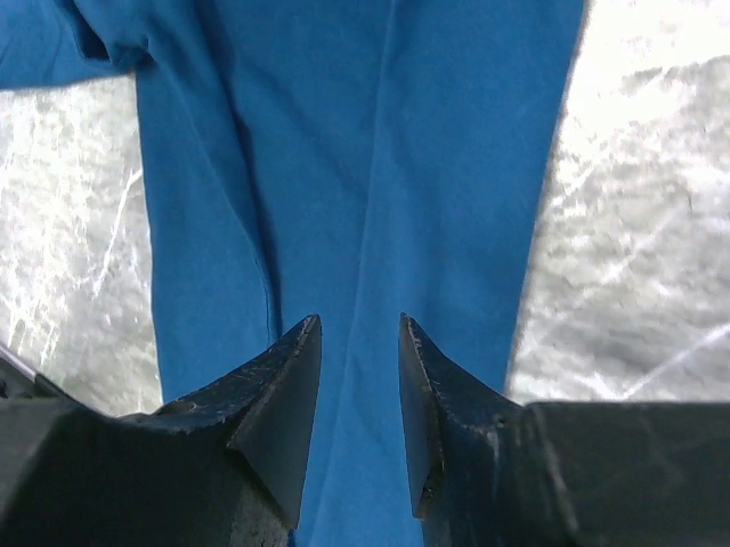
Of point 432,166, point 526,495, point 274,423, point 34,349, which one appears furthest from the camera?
point 34,349

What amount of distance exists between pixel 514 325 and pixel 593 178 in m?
0.067

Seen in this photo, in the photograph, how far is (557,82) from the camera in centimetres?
16.6

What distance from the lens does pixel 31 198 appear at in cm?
35.4

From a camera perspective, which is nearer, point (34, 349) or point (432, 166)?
point (432, 166)

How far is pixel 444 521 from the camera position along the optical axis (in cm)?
6.9

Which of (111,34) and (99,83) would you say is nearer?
(111,34)

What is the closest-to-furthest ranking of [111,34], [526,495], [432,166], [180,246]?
1. [526,495]
2. [432,166]
3. [111,34]
4. [180,246]

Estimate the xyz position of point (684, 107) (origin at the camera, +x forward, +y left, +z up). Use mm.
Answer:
(152, -107, 56)

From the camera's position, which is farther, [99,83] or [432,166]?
[99,83]

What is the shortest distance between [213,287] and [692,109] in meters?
0.246

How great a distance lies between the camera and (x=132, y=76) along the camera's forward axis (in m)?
0.271

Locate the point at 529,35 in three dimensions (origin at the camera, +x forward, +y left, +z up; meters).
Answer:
(0.166, -0.058, 0.088)

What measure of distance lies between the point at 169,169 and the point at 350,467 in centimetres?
20.2

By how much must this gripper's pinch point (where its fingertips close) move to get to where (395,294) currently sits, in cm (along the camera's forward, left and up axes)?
(6.4, -1.5, 0.7)

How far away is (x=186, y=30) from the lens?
221mm

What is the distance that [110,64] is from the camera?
23.5 centimetres

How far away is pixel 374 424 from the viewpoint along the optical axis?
0.237 m

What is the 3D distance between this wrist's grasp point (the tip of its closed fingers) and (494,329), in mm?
74

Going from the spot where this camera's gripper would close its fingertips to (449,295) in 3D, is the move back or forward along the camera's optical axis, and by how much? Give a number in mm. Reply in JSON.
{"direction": "forward", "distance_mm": 52}

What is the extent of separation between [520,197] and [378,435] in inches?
5.62

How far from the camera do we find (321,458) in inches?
10.45

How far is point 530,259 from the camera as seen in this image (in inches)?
7.37

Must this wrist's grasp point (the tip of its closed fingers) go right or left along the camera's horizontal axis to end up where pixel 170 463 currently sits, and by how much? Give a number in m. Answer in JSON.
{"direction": "left", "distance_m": 0.017}

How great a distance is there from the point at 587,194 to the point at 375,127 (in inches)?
3.60

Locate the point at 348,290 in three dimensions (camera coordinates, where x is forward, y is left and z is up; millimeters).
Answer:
(227, 13, -9)

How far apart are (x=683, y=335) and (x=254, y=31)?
23.3cm
